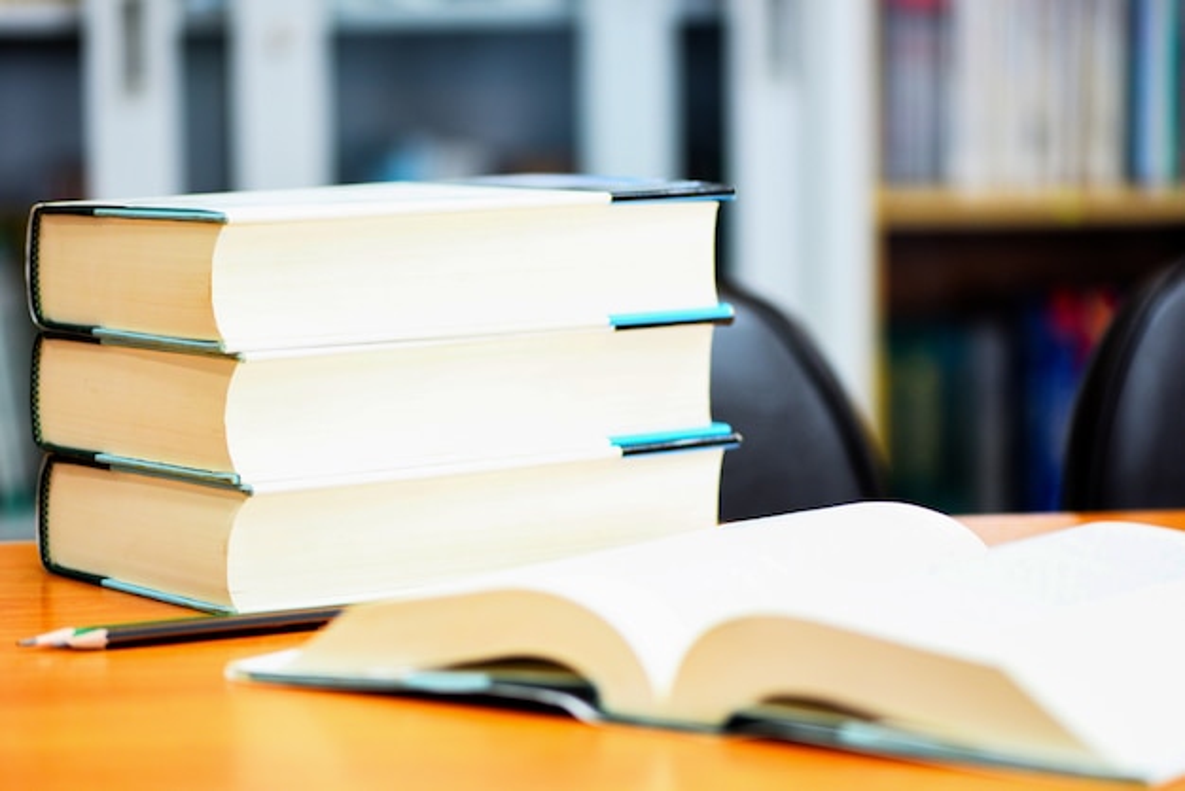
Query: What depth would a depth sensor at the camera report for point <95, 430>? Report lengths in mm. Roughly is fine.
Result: Approx. 1173 mm.
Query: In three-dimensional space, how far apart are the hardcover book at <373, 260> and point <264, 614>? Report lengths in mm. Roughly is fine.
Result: Approx. 131 mm.
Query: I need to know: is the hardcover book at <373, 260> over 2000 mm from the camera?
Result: No.
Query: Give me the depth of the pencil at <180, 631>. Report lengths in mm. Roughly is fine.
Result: Approx. 1075 mm.
